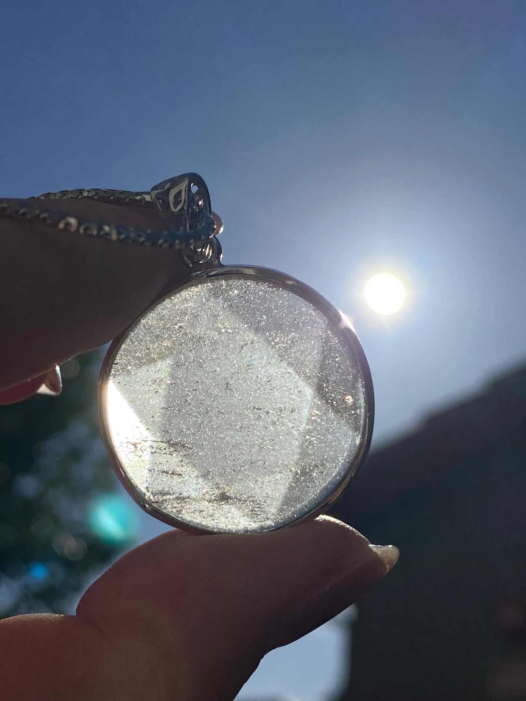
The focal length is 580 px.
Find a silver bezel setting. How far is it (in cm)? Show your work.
Position in the image: (304, 295)
Edges: (106, 451), (355, 337)
Apparent size = √((355 − 106)² + (451 − 337)²) = 274 px
Real size ≈ 2.9 cm
Distance from the camera = focal length × real size / apparent size = 580 × 2.9 / 274 = 6.1 cm
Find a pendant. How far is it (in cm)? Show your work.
Position in the image: (233, 396)
Edges: (189, 183), (264, 528)
Apparent size = √((264 − 189)² + (528 − 183)²) = 353 px
Real size ≈ 3.7 cm
Distance from the camera = focal length × real size / apparent size = 580 × 3.7 / 353 = 6.1 cm
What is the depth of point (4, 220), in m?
0.048
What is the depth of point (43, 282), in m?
0.048
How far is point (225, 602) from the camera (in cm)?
5.1
